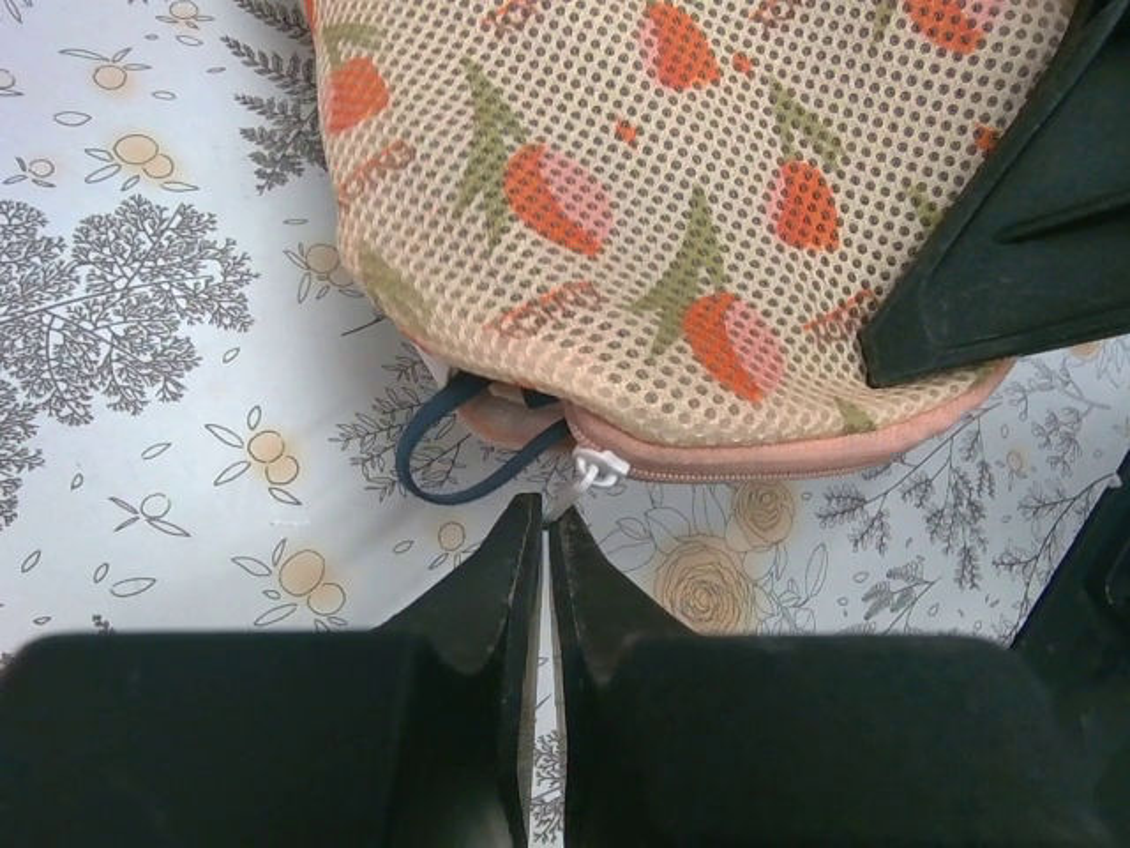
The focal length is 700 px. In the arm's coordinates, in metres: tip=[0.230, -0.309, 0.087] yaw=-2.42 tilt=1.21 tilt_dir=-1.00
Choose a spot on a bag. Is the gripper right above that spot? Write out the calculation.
Bag: at (641, 212)
Spot straight below the gripper: (544, 514)
Error right in the picture ≈ 0.008 m
Error up in the picture ≈ 0.056 m
Picture right, in the arm's axes = (cos(yaw), sin(yaw)) = (cos(-2.42), sin(-2.42)) = (-0.751, -0.661)
Picture up, in the arm's axes = (-sin(yaw), cos(yaw)) = (0.661, -0.751)
Move = error right · picture right + error up · picture up = 0.008 · (-0.751, -0.661) + 0.056 · (0.661, -0.751) = (0.031, -0.047) m
Goal = tip + move = (0.230, -0.309) + (0.031, -0.047) = (0.261, -0.356) m
Distance to move = √(0.031² + (-0.047)²) = 0.056 m
Lined up (within 0.02 m)? 0.056 ≥ 0.02, so no
